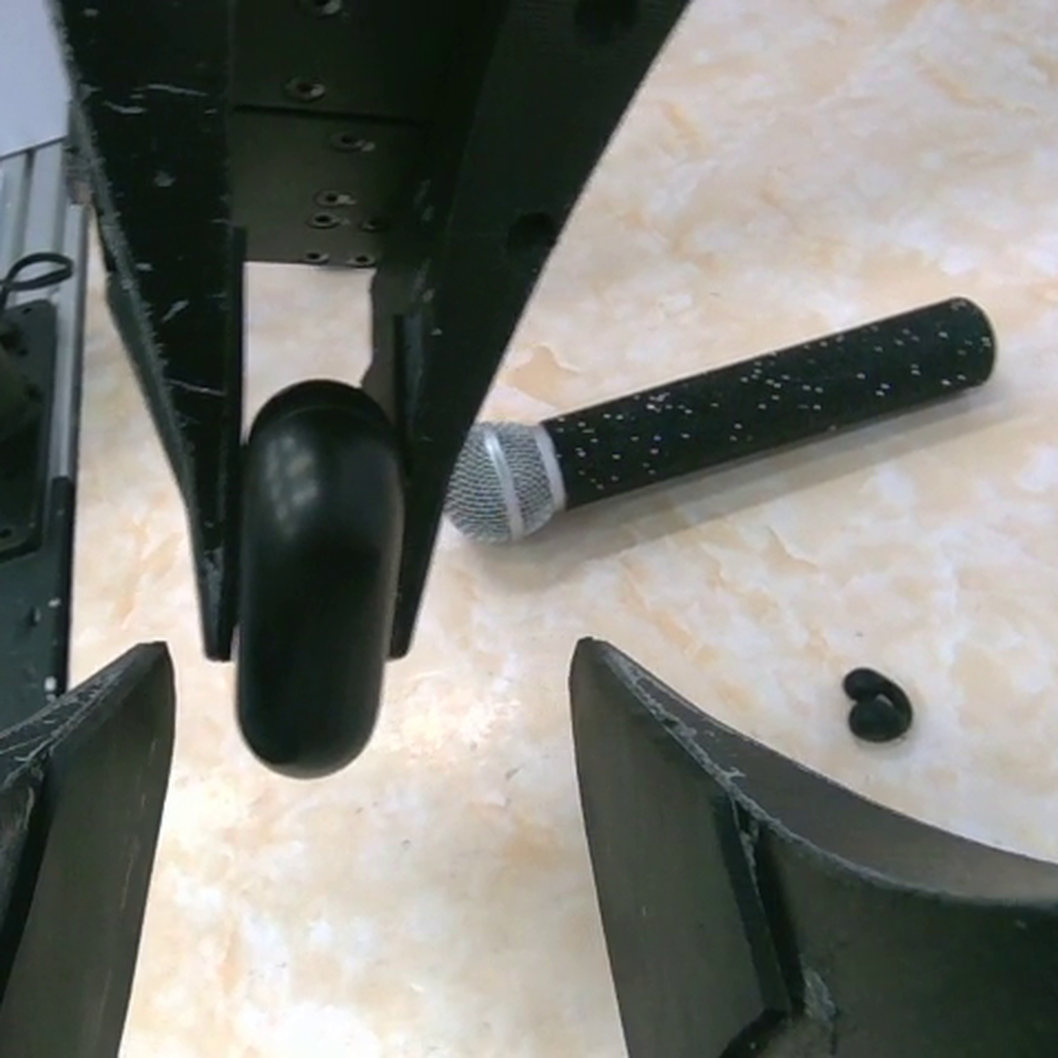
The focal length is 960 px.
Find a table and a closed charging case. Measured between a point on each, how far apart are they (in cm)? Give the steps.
Table: at (1012, 551), depth ≈ 36.1 cm
Closed charging case: at (309, 580), depth ≈ 13.8 cm
Offset in the image plane ≈ 24.5 cm
Depth offset = 36.1 − 13.8 = 22.3 cm
Straight-line distance = √(offset in the image plane² + depth offset²) = √(24.5² + 22.3²) = 33.1 cm
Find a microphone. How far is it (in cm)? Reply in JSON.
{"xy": [726, 418], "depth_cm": 38.8}
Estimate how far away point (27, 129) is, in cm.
71.9
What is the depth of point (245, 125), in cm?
14.7
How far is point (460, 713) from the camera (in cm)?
37.1
